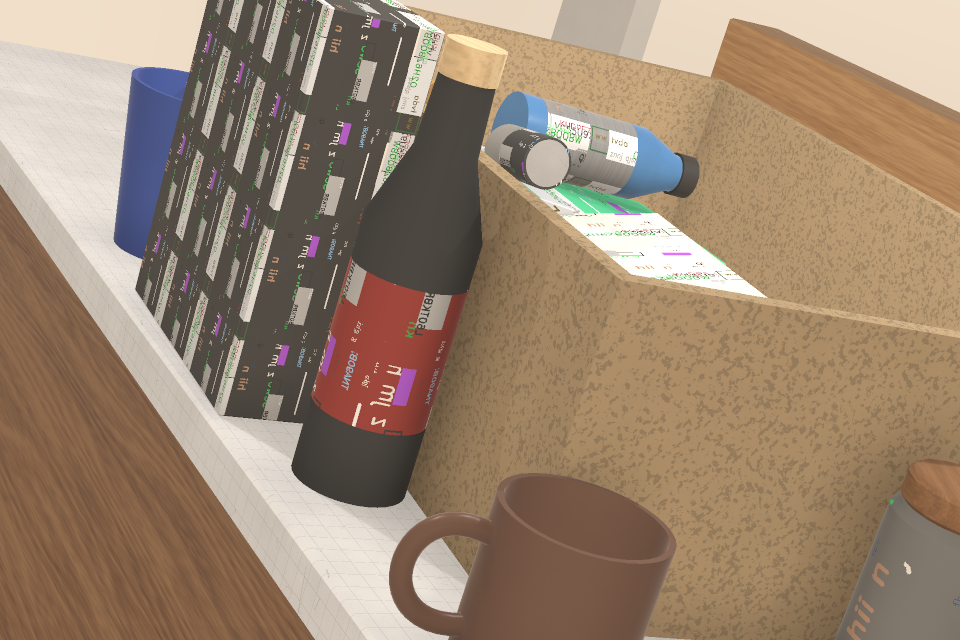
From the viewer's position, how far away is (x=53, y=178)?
126.6cm

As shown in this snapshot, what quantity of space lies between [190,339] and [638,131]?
15.22 inches

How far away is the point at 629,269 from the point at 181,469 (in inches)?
81.02

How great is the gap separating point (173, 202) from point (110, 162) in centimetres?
31.0

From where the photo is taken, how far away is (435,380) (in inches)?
35.22

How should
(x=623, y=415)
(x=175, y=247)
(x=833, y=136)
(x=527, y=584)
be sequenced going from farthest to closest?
1. (x=833, y=136)
2. (x=175, y=247)
3. (x=623, y=415)
4. (x=527, y=584)

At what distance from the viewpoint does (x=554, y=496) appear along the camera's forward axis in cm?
79.6

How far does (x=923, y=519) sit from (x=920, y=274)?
39.8 centimetres

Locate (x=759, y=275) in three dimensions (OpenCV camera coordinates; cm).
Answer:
(20.9, -3.3, 136.0)

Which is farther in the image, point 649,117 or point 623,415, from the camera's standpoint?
point 649,117

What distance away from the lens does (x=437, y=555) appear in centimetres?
87.2

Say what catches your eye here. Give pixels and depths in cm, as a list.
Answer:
- bottle (604, 149): 122.4 cm

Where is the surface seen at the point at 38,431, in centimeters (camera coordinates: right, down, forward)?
(-71.6, 18.1, 295.2)

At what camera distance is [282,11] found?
37.09 inches

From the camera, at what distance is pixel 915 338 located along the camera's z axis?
845 mm

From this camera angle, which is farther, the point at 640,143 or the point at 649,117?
the point at 649,117

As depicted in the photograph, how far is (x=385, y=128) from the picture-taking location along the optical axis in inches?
36.54

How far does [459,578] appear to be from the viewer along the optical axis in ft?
2.805
